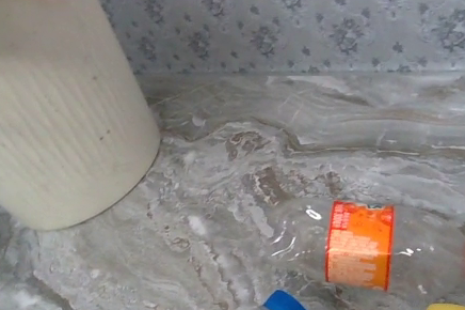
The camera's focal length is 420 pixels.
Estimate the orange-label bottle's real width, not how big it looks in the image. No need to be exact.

around 4 cm

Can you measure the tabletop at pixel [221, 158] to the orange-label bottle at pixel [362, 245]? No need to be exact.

around 23 cm

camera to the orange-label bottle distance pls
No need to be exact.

around 27 cm

